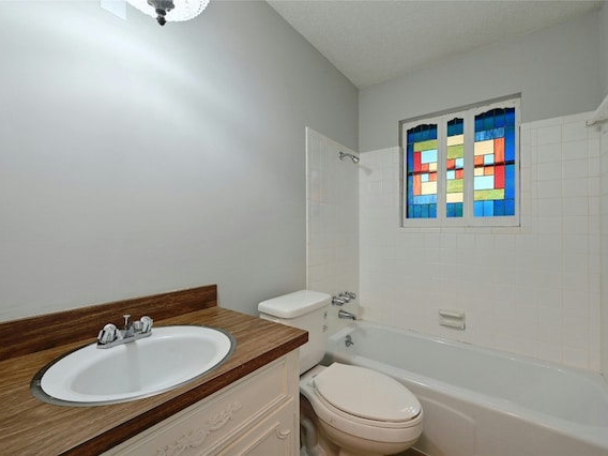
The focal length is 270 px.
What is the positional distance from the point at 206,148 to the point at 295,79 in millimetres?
882

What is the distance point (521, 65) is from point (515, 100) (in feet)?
0.68

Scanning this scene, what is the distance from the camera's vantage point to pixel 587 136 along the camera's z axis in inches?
62.5

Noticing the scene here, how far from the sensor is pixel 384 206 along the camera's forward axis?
2.30 metres

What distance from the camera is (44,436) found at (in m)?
0.44

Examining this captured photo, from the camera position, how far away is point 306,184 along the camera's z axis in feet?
5.85

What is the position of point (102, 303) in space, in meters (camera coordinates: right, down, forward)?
(-0.68, 0.25, 0.88)

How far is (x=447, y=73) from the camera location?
202 cm

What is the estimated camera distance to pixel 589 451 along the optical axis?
1054 millimetres

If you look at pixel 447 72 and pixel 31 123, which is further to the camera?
pixel 447 72

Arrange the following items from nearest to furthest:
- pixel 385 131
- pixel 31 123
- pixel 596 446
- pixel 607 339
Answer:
1. pixel 31 123
2. pixel 596 446
3. pixel 607 339
4. pixel 385 131

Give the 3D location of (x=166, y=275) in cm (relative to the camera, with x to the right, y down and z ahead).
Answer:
(-55, 19, 105)

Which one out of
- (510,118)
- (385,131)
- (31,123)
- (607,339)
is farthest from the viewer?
(385,131)

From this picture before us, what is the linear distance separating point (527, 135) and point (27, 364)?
8.57 feet

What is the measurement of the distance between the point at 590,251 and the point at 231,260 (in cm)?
205

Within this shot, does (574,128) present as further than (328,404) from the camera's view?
Yes

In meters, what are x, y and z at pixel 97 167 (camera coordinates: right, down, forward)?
(-0.69, -0.20, 0.88)

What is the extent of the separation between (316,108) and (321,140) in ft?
0.74

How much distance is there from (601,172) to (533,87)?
666 millimetres

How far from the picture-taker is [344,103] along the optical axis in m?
2.23

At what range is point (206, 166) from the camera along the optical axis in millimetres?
1199

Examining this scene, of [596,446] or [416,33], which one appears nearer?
[596,446]

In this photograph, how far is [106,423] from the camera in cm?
47
